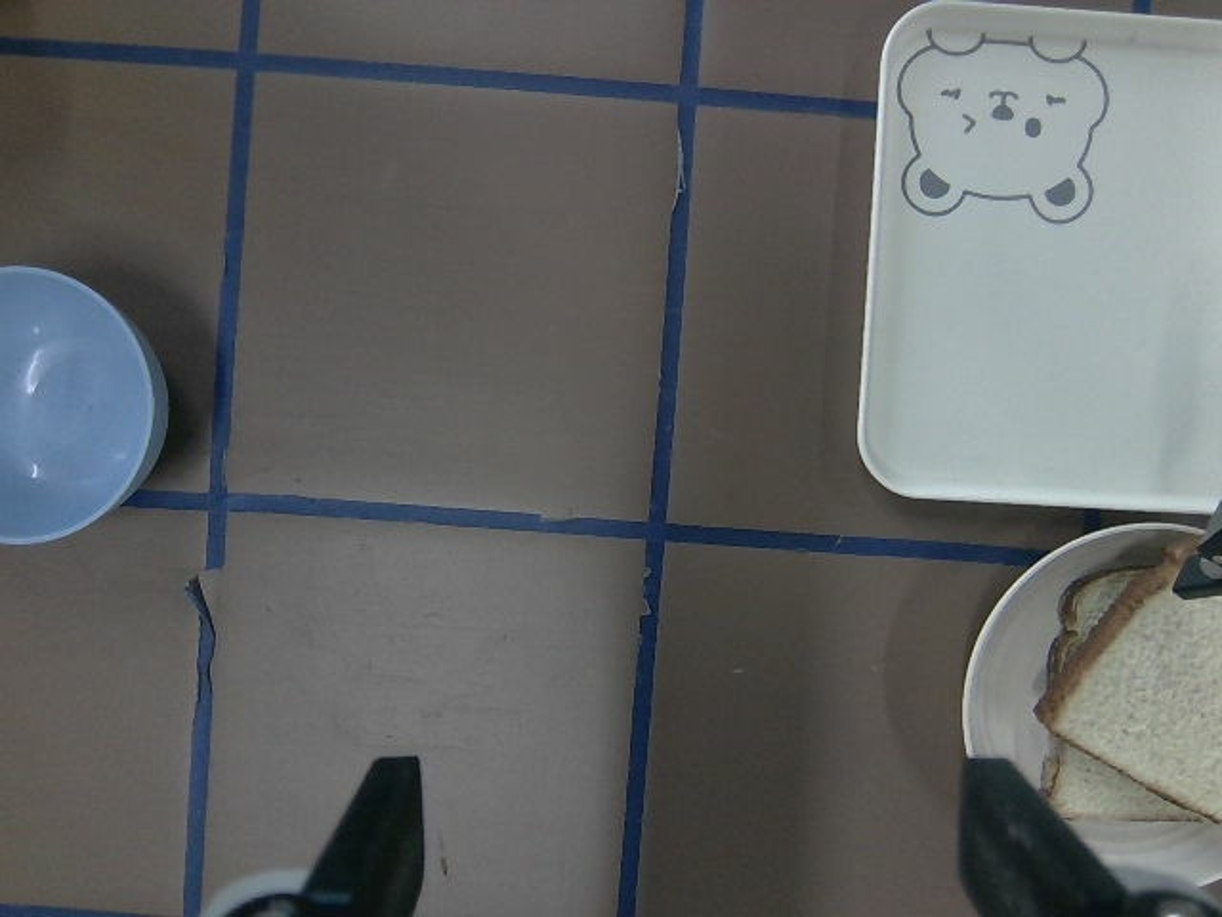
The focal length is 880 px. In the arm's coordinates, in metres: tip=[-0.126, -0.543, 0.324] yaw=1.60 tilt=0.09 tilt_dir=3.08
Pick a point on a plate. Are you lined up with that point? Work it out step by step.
Plate: at (1003, 686)
Where the gripper would land: (634, 555)
Offset right in the picture ≈ 0.203 m
Offset up in the picture ≈ -0.074 m
Picture right, in the arm's axes = (cos(yaw), sin(yaw)) = (cos(1.60), sin(1.60)) = (-0.029, 1.000)
Picture up, in the arm's axes = (-sin(yaw), cos(yaw)) = (-1.000, -0.029)
Move = offset right · picture right + offset up · picture up = 0.203 · (-0.029, 1.000) + (-0.074) · (-1.000, -0.029) = (0.068, 0.205) m
Target = tip + move = (-0.126, -0.543) + (0.068, 0.205) = (-0.058, -0.338) m
Length of the move = √(0.068² + 0.205²) = 0.216 m
Lined up (within 0.02 m)? 0.216 ≥ 0.02, so no
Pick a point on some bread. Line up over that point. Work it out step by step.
Bread: at (1135, 698)
Where the gripper would land: (634, 555)
Offset right in the picture ≈ 0.263 m
Offset up in the picture ≈ -0.074 m
Picture right, in the arm's axes = (cos(yaw), sin(yaw)) = (cos(1.60), sin(1.60)) = (-0.029, 1.000)
Picture up, in the arm's axes = (-sin(yaw), cos(yaw)) = (-1.000, -0.029)
Move = offset right · picture right + offset up · picture up = 0.263 · (-0.029, 1.000) + (-0.074) · (-1.000, -0.029) = (0.066, 0.265) m
Target = tip + move = (-0.126, -0.543) + (0.066, 0.265) = (-0.060, -0.278) m
Length of the move = √(0.066² + 0.265²) = 0.273 m
Lined up already (within 0.02 m)? 0.273 ≥ 0.02, so no
